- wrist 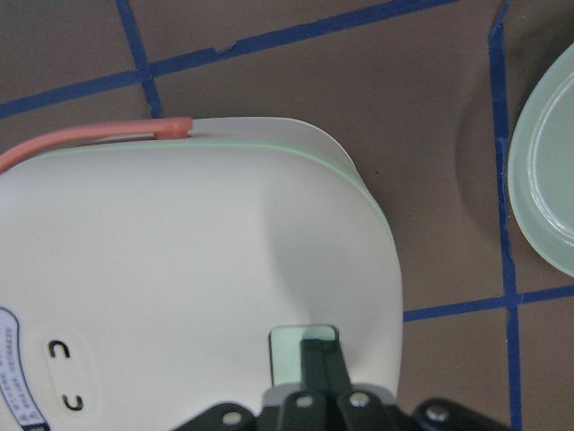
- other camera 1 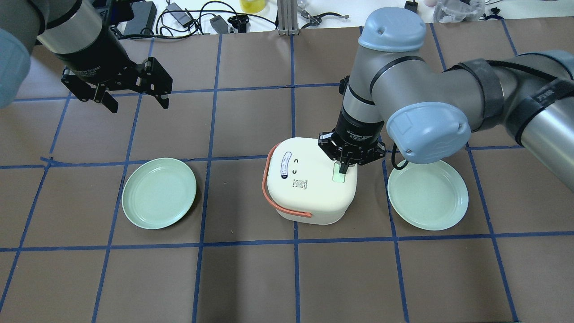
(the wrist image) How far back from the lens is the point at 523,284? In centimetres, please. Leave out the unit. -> 33.7
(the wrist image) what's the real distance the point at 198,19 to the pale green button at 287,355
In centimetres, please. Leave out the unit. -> 23.8
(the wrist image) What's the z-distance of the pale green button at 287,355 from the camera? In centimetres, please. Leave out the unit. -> 15.3
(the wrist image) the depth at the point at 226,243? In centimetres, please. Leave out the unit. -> 14.4
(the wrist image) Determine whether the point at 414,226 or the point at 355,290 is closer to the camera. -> point at 355,290
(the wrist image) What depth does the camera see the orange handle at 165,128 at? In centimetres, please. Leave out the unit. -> 17.2
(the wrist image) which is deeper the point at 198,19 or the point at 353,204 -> point at 198,19
